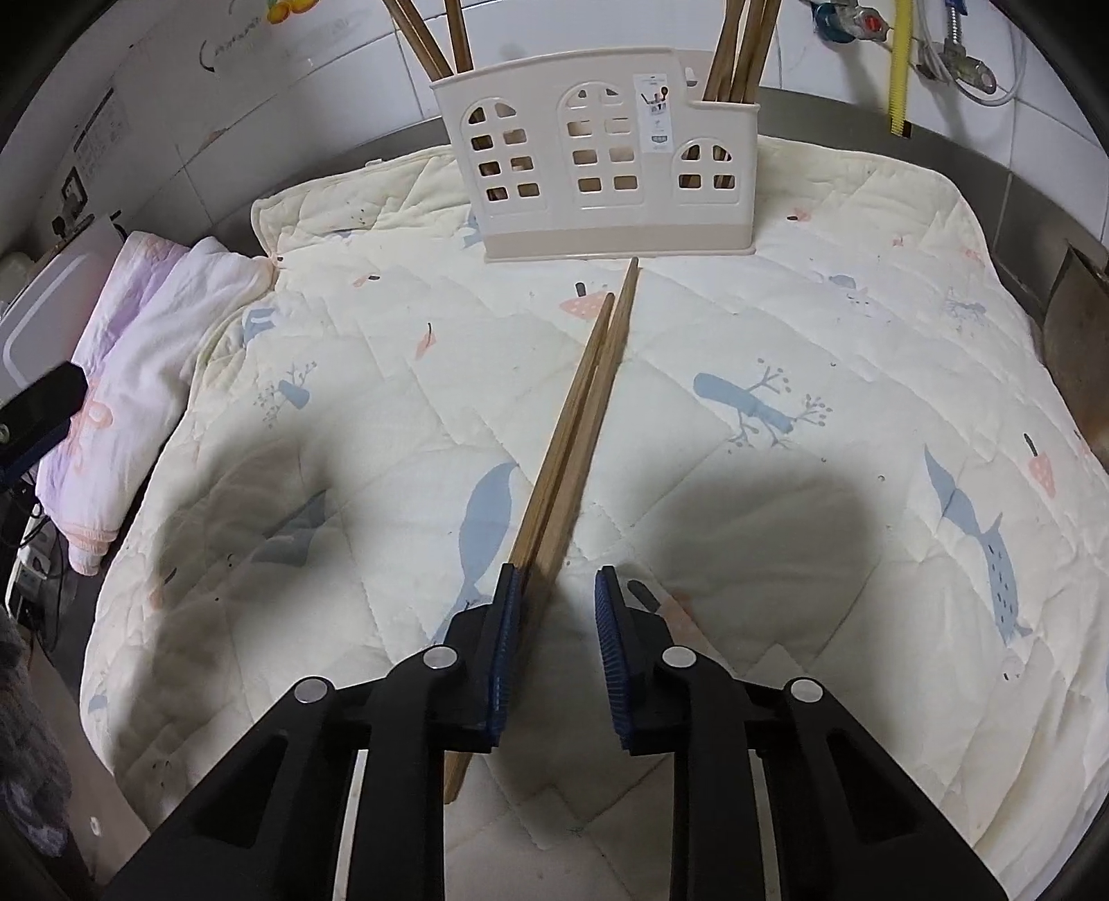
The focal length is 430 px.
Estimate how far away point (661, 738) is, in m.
0.063
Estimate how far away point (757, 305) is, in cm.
20.4
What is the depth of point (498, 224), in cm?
25.6
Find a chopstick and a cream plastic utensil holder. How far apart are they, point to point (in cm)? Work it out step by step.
Chopstick: pixel (540, 543), depth ≈ 14.3 cm
Cream plastic utensil holder: pixel (572, 163), depth ≈ 20.8 cm
Difference across the image ≈ 21.0 cm
Depth difference = 20.8 − 14.3 = 6.5 cm
Total distance = √(difference across the image² + depth difference²) = √(21.0² + 6.5²) = 22.0 cm
